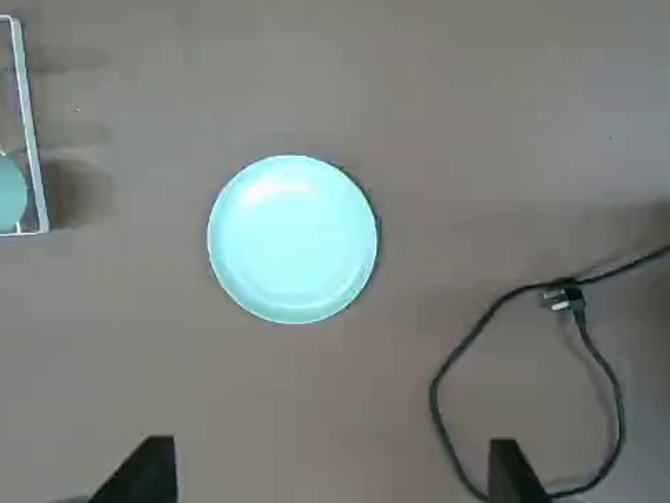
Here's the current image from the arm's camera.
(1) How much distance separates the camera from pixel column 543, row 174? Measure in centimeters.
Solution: 58.1
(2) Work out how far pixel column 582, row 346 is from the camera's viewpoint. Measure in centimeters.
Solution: 60.3
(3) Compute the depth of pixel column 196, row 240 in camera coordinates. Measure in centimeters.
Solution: 61.2
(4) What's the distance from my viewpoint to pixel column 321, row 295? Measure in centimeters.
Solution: 59.9
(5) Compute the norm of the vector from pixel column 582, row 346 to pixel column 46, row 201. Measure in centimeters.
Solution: 63.3
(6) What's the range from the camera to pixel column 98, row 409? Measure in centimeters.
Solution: 64.6
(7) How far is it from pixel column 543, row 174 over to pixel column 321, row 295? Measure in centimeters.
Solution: 28.0
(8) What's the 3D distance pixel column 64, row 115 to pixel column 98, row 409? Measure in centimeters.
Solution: 34.2
